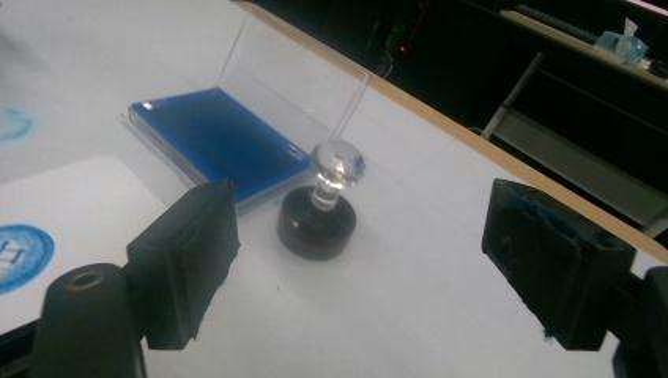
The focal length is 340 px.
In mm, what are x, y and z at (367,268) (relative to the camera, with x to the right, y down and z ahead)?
(24, 56, 239)

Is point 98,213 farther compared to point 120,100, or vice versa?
point 120,100

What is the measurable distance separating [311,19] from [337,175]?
1.48 meters

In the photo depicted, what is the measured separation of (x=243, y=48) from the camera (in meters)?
0.32

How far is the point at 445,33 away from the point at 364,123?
1.65 metres

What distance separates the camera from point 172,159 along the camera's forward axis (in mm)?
261

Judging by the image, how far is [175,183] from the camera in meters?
0.25

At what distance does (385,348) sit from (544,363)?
11.4 centimetres

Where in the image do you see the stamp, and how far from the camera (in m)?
(319, 205), 0.223 m

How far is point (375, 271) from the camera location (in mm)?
239

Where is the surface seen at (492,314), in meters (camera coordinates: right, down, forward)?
(0.113, 0.089, 0.241)

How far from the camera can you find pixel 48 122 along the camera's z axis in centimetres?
25.6

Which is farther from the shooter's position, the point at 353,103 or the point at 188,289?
the point at 353,103

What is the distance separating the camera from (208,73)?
38.2 cm

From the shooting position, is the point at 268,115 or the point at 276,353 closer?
the point at 276,353

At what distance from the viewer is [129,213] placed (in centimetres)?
21.7

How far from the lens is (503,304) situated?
25.1cm

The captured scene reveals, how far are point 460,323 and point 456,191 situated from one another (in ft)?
0.50
